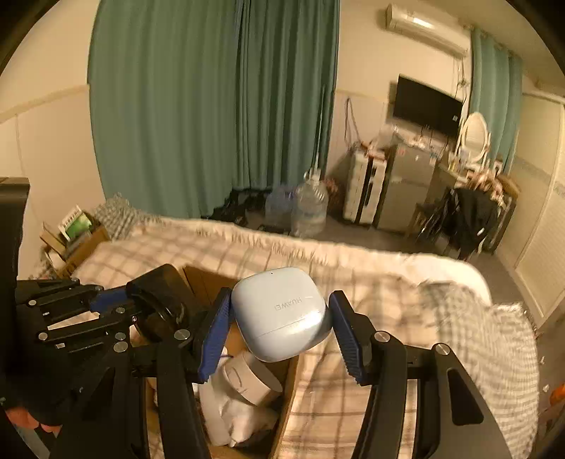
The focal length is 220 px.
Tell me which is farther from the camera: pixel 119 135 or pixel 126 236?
pixel 119 135

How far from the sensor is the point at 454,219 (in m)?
0.954

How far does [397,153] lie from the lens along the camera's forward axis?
1468mm

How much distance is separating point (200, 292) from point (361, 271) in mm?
323

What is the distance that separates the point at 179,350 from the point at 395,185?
1.880 meters

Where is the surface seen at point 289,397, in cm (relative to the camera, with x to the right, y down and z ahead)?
(0.7, 16.9, 18.4)

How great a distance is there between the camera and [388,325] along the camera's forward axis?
290 mm

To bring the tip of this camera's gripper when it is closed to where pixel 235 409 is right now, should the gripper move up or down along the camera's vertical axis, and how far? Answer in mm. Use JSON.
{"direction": "down", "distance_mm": 167}

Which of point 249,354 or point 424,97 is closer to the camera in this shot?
point 249,354

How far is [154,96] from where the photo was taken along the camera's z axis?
82.2cm

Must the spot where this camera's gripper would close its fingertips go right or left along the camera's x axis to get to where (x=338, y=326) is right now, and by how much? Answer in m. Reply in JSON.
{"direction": "right", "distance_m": 0.025}

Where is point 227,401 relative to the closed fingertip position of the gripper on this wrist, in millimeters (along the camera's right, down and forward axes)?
(-67, 165, 74)

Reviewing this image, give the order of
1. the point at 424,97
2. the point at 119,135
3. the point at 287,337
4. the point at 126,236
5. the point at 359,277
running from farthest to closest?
1. the point at 424,97
2. the point at 119,135
3. the point at 126,236
4. the point at 359,277
5. the point at 287,337

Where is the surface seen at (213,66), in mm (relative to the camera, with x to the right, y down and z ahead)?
(-531, -1302, 1229)

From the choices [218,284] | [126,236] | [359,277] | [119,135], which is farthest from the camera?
[119,135]

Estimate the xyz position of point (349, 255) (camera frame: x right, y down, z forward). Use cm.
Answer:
(19.3, 5.2, 60.4)

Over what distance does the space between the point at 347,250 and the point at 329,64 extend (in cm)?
184.6

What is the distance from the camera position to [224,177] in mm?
1962

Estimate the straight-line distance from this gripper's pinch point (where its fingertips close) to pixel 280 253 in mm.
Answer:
372

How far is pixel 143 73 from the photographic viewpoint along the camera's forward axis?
679mm

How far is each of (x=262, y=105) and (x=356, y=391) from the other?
220.5cm

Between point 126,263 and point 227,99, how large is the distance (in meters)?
1.850

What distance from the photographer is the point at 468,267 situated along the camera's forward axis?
1.809 ft

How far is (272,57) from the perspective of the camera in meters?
1.563

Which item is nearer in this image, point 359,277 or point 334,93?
point 359,277

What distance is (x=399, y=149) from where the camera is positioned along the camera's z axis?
4.769 feet

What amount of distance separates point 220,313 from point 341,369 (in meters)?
0.257
